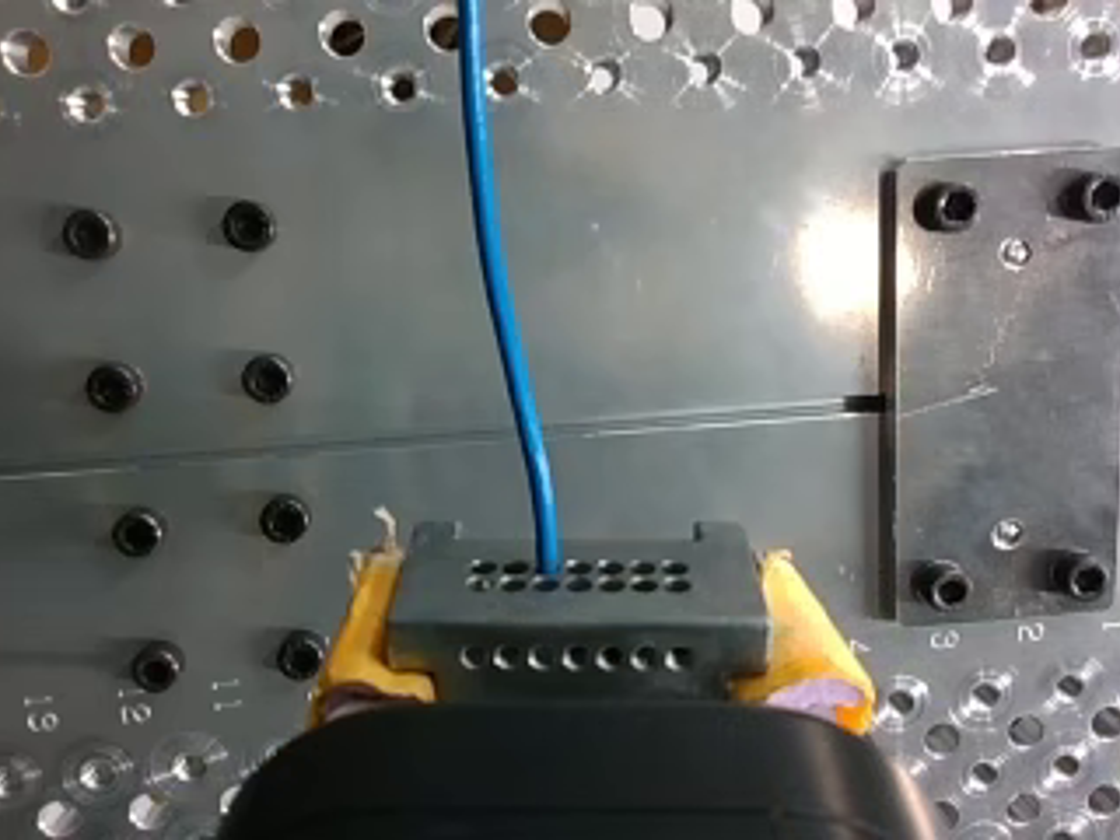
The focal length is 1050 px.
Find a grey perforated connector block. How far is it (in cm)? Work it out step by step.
Pixel: (642, 624)
Edge pixels: (393, 610), (764, 610)
Apparent size = 764 - 393 = 371 px
Physical size ≈ 3.8 cm
Distance = focal length * physical size / apparent size = 1050 * 3.8 / 371 = 10.8 cm
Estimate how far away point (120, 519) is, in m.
0.219
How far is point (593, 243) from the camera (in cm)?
21.6
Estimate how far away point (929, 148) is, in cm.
21.6
